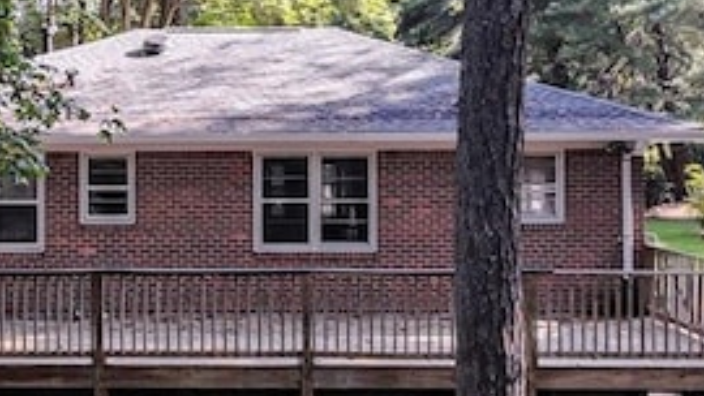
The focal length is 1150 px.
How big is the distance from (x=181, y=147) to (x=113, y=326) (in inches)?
97.4

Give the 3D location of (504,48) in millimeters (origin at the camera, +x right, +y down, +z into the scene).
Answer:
(719, -718, 5592)

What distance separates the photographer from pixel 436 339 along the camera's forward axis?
11766 millimetres

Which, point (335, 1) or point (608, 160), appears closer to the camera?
point (608, 160)

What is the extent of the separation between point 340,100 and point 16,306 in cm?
505

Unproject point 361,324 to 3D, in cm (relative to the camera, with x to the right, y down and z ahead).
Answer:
(8, 128, 1182)

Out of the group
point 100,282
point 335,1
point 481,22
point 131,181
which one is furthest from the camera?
point 335,1

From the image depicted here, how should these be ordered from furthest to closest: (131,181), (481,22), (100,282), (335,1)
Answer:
(335,1), (131,181), (100,282), (481,22)

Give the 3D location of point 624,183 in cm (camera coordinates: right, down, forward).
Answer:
(322, -18, 1423)

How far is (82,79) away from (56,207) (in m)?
2.16

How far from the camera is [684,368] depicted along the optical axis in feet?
36.0

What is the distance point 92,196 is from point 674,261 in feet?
22.3

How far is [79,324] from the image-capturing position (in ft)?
36.5

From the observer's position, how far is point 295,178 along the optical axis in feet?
45.9

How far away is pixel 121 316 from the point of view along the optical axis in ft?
36.6

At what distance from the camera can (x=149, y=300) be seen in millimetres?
12958

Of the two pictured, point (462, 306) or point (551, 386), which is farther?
point (551, 386)

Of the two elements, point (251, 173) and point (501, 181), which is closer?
point (501, 181)

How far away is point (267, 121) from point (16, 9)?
4516 mm

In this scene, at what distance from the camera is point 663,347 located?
11311mm

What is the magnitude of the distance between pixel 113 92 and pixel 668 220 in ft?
75.3

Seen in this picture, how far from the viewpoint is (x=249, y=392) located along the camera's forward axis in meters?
12.9

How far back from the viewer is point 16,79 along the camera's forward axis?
26.4 ft
